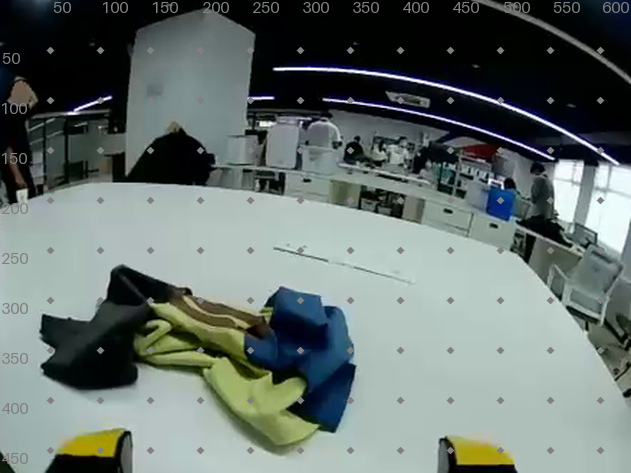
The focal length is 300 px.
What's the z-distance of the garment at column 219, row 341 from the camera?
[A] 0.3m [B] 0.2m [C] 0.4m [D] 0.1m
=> [A]
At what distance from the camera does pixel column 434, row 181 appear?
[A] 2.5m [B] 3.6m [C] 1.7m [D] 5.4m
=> [D]
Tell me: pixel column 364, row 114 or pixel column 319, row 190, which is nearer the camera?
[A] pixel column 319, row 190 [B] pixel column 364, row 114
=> [A]
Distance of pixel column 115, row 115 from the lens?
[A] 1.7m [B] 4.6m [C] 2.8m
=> [C]
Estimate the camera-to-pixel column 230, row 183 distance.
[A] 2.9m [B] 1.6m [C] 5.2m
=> [A]
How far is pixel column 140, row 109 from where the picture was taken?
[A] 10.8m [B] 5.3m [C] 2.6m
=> [C]
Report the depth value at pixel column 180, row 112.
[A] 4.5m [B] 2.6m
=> [B]
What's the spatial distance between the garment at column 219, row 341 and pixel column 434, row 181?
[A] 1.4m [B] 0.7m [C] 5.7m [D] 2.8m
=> [C]
